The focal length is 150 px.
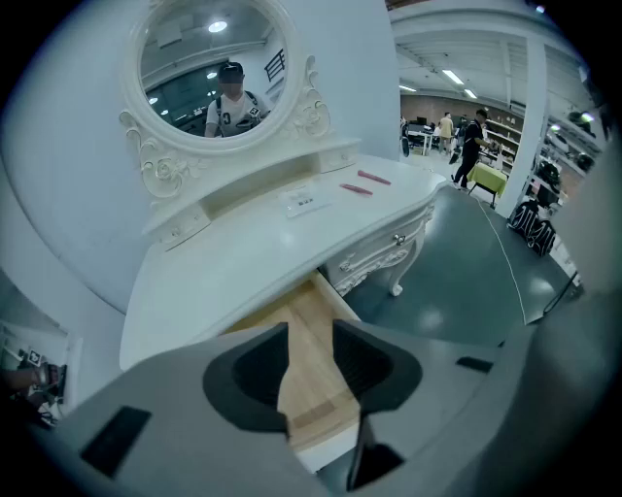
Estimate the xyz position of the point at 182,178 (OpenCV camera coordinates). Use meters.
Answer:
(-0.382, -0.219, 0.335)

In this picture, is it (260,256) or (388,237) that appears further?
(388,237)

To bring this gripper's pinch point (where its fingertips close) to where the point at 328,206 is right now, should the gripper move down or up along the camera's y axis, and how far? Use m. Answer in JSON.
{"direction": "up", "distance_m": 0.151}

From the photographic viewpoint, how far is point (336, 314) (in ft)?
0.831

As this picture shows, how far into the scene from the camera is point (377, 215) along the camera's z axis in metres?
0.260

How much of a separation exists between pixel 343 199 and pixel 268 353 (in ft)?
1.054

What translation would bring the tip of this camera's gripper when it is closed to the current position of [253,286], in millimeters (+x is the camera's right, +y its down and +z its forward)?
(-89, 0, 94)

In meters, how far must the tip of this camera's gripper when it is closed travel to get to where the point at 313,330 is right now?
0.193

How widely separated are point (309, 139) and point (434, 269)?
4.051 ft

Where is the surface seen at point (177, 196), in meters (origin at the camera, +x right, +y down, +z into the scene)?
(-0.408, -0.168, 0.351)

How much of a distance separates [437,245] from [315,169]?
132.9 centimetres

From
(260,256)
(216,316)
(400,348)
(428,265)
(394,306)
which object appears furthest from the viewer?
(428,265)

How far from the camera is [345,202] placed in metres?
0.310

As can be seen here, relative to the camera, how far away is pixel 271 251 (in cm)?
24.6

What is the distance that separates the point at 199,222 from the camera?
1.136 ft

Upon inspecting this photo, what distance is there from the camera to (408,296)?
86.0 cm

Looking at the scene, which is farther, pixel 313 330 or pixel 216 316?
pixel 313 330

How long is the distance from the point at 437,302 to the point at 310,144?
46.84 inches

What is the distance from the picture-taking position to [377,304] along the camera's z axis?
87.6 centimetres

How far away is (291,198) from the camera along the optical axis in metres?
0.372

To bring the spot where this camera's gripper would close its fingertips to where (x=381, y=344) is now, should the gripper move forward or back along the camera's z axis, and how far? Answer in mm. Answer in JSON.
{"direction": "back", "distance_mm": 50}

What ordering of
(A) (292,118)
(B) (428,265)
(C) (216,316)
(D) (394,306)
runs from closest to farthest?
(C) (216,316) < (A) (292,118) < (D) (394,306) < (B) (428,265)

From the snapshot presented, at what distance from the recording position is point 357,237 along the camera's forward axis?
24.4 cm

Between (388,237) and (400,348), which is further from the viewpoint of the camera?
(388,237)

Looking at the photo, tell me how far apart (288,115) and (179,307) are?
1.970 feet

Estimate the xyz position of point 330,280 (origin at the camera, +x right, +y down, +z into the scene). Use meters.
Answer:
(0.050, 0.067, 0.326)

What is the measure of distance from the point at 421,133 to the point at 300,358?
5976mm
